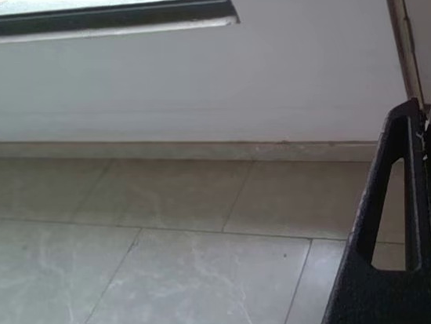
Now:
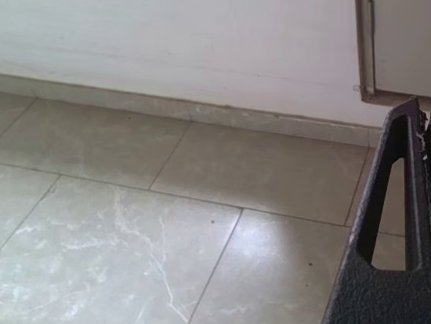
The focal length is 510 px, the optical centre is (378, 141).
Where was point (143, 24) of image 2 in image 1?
[197, 76]
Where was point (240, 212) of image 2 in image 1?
[309, 243]
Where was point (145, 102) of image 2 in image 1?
[208, 149]
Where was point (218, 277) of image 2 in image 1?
[296, 308]
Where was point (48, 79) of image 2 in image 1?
[120, 140]
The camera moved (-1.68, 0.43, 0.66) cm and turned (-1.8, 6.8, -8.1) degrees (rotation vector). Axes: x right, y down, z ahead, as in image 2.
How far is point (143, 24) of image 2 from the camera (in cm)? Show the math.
Same point in image 1: (197, 76)
Lens distortion: small
With the camera's turn undone = (197, 76) rotated by (1.8, -6.8, 8.1) degrees = (138, 25)
Parallax in x = 138 - 143 = -5 px, too small to triangulate
Depth by eye: about 139.5 cm
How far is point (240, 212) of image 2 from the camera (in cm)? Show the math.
Same point in image 1: (309, 243)
Lens distortion: small
With the camera's turn undone = (309, 243) rotated by (1.8, -6.8, 8.1) degrees = (234, 214)
Parallax in x = 234 - 240 = -6 px, too small to triangulate
Depth by eye: about 139.7 cm
